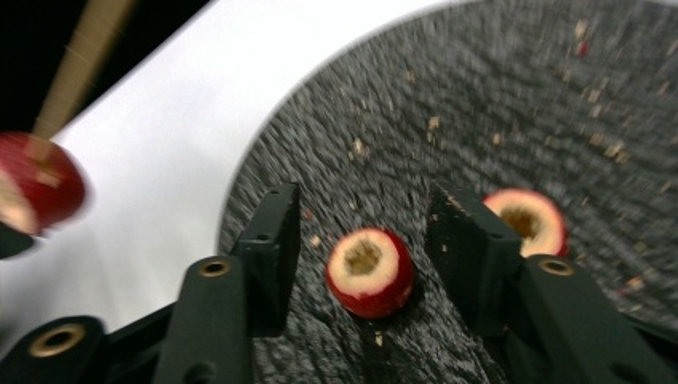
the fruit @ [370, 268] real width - 1.2 inches.
